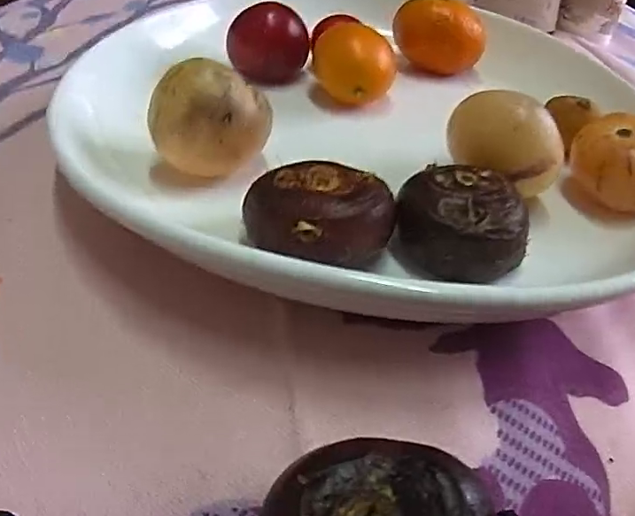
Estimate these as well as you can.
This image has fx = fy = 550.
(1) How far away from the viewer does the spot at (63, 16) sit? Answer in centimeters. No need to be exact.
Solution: 36 centimetres.
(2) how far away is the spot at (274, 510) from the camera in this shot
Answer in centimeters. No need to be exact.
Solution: 9 centimetres.
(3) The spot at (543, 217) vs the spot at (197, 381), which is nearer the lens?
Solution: The spot at (197, 381).
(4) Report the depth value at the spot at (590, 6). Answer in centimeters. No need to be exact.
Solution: 36 centimetres.
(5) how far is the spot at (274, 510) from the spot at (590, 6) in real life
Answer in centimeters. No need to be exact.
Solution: 44 centimetres.
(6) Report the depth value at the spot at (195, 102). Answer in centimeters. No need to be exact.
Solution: 16 centimetres.
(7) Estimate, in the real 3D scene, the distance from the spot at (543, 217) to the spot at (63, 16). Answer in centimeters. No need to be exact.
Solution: 37 centimetres.
